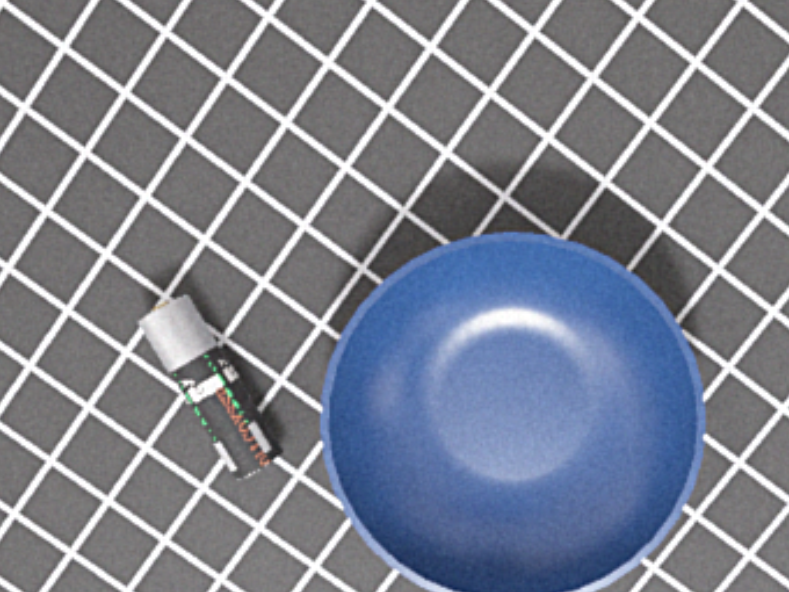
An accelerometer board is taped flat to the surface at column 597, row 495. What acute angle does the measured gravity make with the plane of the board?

~55 degrees

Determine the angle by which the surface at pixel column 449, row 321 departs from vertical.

~60 degrees

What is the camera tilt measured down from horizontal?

~81 degrees

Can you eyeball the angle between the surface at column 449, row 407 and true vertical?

~90 degrees

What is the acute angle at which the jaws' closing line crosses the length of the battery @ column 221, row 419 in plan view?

~60 degrees

